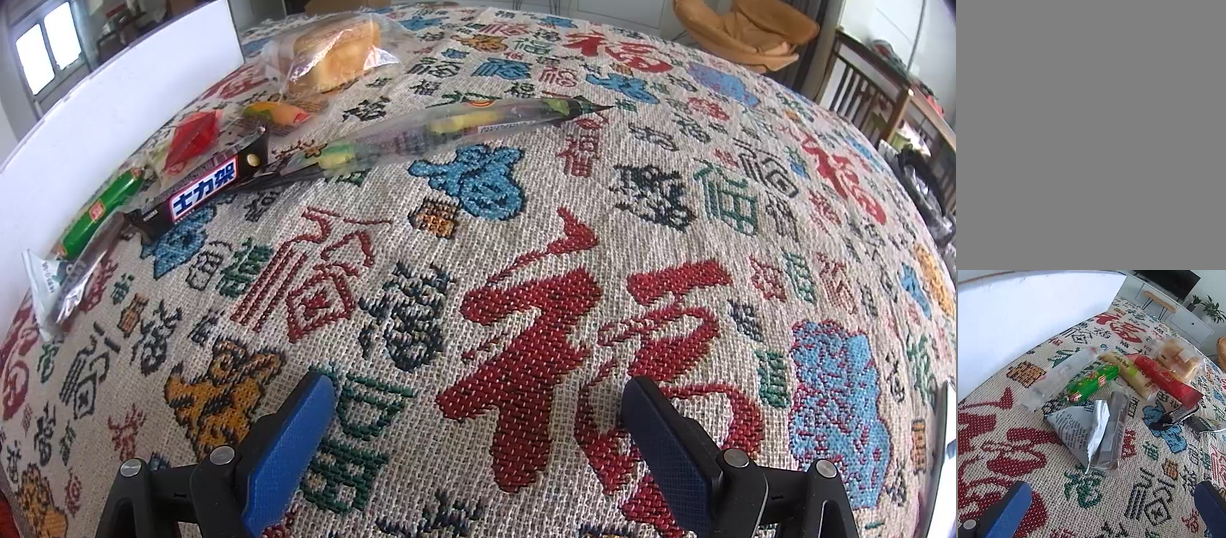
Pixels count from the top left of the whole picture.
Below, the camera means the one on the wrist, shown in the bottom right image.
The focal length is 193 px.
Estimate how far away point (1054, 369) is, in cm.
18.2
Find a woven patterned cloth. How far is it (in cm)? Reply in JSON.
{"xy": [1140, 524], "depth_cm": 15.2}
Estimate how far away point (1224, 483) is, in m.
0.24
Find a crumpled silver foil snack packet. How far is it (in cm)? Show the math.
Location: (1081, 431)
Edge pixels: (1064, 445), (1109, 414)
Size in the image = √((1109 − 1064)² + (445 − 414)²) = 55 px
Physical size ≈ 4.5 cm
Depth = focal length × physical size / size in the image = 193 × 4.5 / 55 = 15.8 cm
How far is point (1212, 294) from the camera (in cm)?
198.6
